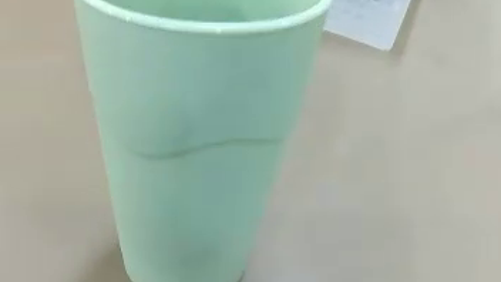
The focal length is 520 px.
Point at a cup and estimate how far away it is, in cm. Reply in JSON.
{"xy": [201, 120], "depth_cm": 15.5}
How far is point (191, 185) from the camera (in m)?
0.18
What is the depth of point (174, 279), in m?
0.24
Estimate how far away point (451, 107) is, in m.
0.39
